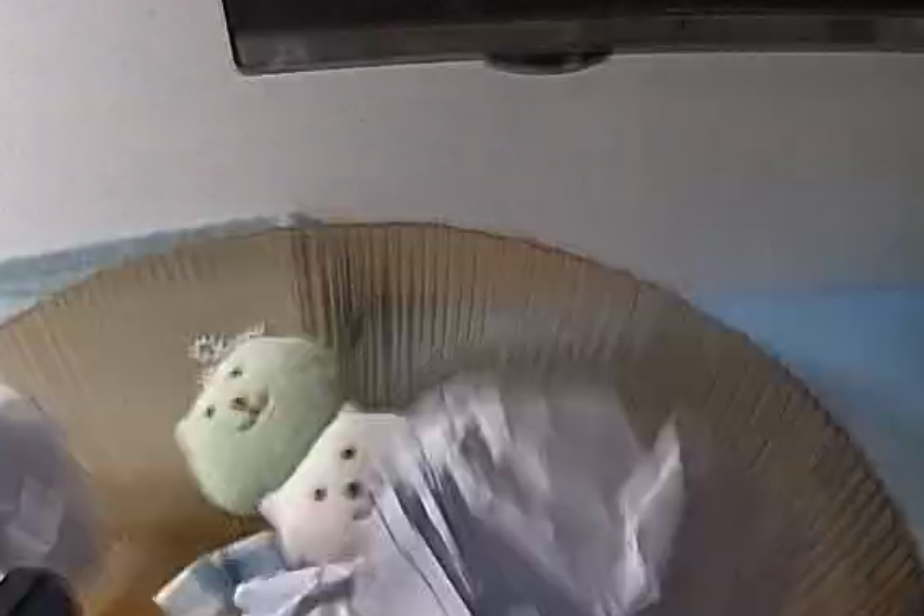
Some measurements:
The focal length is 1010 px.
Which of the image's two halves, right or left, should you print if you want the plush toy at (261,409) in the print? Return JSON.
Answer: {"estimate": "left"}
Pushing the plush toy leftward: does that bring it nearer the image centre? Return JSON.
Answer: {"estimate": "no"}
